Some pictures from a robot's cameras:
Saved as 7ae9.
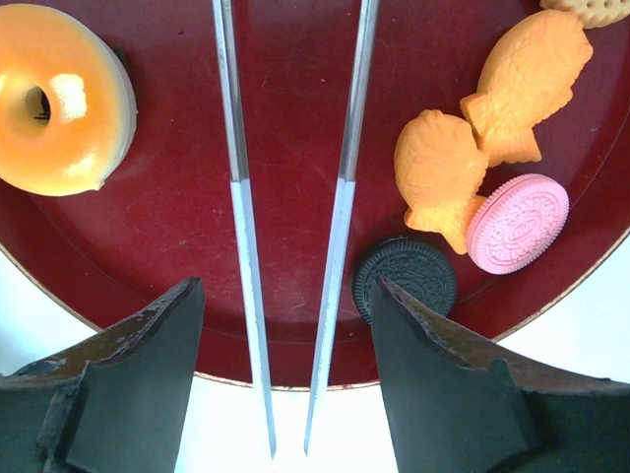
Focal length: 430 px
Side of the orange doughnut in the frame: left.
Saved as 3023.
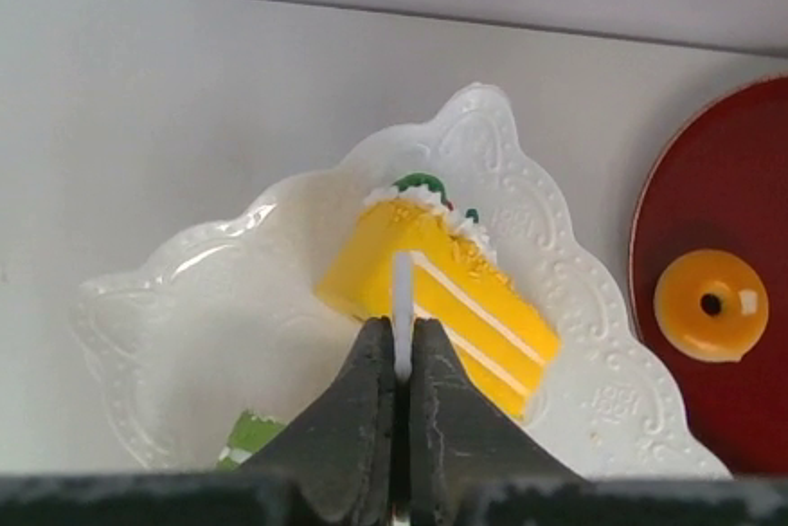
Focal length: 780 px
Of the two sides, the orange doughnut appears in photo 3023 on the right.
